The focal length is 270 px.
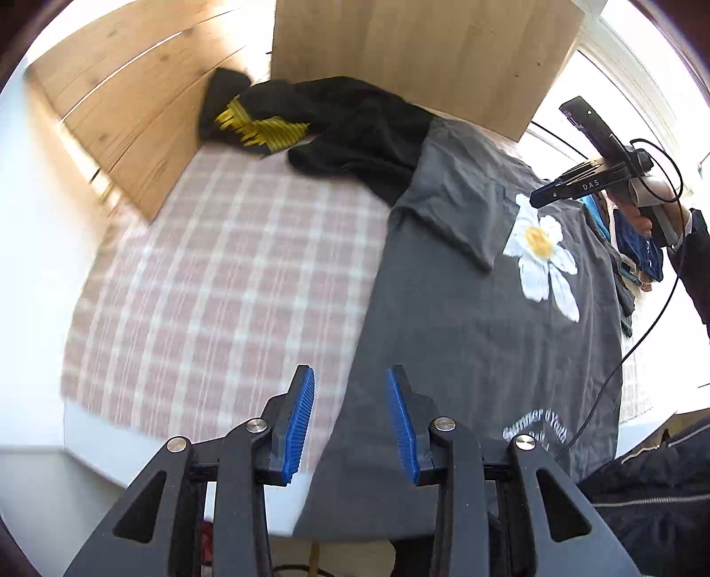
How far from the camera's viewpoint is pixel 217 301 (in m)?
0.237

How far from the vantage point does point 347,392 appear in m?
0.218

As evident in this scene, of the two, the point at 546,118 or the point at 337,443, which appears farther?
the point at 546,118

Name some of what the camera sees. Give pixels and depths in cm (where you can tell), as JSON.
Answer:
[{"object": "black cable", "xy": [625, 357]}, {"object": "grey T-shirt", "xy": [470, 337], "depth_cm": 24.9}, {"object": "pink-and-white checked cloth", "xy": [212, 283], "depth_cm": 24.3}]

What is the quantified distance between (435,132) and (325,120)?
0.161 metres

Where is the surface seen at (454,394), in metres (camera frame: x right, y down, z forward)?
(0.093, 0.087, 0.228)

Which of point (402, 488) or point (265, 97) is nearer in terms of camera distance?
point (402, 488)

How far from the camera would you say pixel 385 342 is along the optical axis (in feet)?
0.771

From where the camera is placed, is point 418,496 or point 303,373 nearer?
point 303,373

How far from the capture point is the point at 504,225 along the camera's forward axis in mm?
315

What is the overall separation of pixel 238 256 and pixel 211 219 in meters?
0.066

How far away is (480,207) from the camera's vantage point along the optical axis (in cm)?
30.6

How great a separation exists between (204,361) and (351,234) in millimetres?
192

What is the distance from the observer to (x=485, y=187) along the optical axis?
1.074ft

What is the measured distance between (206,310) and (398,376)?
0.203 meters

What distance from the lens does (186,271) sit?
242mm

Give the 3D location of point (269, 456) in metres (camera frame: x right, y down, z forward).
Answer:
(-0.023, 0.044, 0.065)

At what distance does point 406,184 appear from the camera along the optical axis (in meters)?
0.309
